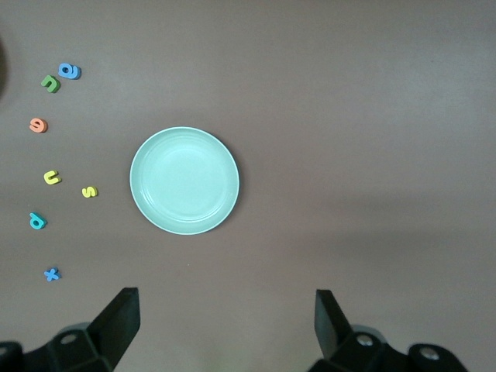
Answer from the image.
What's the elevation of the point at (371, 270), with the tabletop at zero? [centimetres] Its height is 0.0 cm.
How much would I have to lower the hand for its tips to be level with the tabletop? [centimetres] I'd estimate 40.9 cm.
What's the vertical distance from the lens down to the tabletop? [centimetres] The camera is at 55.9 cm.
